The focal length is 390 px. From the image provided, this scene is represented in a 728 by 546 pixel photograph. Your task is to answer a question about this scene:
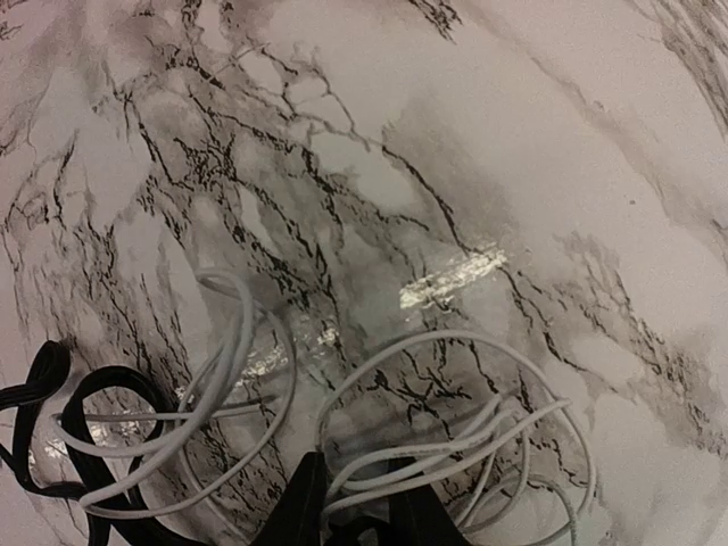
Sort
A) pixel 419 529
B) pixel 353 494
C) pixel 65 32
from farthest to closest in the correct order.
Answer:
pixel 65 32
pixel 353 494
pixel 419 529

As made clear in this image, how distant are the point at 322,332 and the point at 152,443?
0.061m

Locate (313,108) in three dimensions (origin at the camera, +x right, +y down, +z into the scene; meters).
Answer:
(-0.012, -0.047, 0.107)

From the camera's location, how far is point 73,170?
0.355 ft

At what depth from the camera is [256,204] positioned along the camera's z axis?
0.342ft

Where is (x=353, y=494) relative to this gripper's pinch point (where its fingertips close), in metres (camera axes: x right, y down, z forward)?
(-0.002, 0.009, 0.000)

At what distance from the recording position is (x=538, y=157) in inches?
4.06

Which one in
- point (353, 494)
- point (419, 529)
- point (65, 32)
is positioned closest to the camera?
point (419, 529)

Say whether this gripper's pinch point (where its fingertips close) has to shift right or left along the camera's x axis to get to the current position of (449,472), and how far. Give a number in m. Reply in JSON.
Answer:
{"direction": "right", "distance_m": 0.025}

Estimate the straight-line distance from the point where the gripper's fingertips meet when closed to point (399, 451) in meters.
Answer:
0.012

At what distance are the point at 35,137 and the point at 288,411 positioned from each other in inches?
5.47

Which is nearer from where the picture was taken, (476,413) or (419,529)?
(419,529)

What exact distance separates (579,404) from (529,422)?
0.017 meters

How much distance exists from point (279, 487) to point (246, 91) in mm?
116

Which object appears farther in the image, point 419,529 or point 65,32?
point 65,32

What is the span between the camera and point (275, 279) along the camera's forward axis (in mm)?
102

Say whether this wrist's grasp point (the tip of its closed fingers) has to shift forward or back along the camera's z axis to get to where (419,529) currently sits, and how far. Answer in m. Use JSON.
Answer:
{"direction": "back", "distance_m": 0.034}

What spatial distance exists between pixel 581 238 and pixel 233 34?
128 mm

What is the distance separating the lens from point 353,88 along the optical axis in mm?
107

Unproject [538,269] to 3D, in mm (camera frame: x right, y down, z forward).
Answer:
(50, 0, 100)

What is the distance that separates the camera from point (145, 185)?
4.18 inches

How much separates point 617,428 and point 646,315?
3.5 cm

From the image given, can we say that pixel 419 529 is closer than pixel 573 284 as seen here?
Yes

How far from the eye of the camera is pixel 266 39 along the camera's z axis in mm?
111

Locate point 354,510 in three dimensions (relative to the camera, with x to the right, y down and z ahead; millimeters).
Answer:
(0, 66, 94)

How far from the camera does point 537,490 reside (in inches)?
3.64

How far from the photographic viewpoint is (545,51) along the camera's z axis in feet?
0.352
